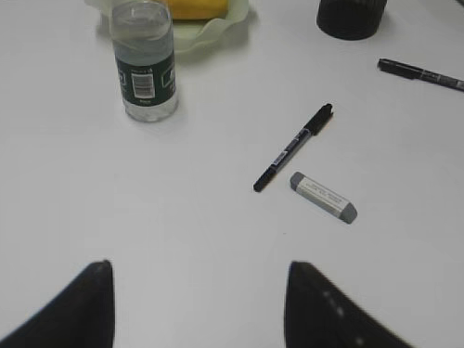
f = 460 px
1. Suppose a tracker confused the two and placed the eraser at the bottle seen at [144, 58]'s location. In the image, is its error toward the right or left?
left
2. If you push the bottle seen at [144, 58] sideways from its right side, as seen from the camera, does it move away from the gripper or toward the gripper?
away from the gripper
3. Suppose the photo fades out column by column, beginning on the left. Is the eraser gone before the middle of the picture?
no
